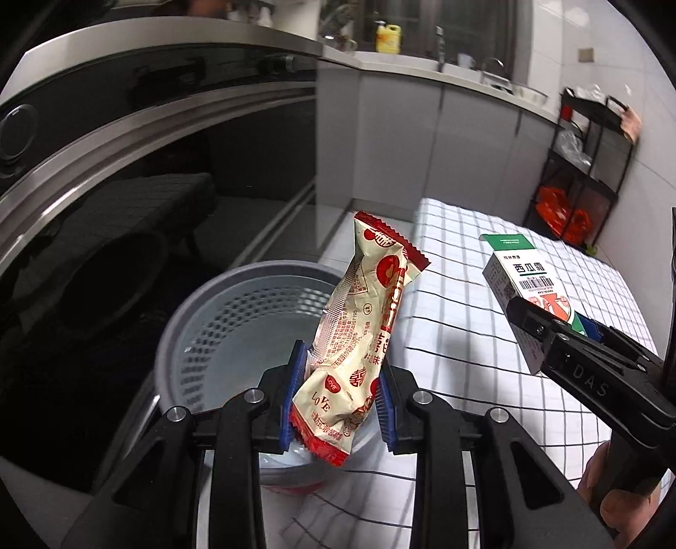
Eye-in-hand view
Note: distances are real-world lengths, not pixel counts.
the spot at (543, 214) → the spot at (306, 68) length	38in.
the spot at (513, 343) → the spot at (399, 373) length	11in.
the spot at (267, 284) → the spot at (498, 126) length	43in.
the spot at (498, 126) minus the spot at (513, 343) depth	20in.
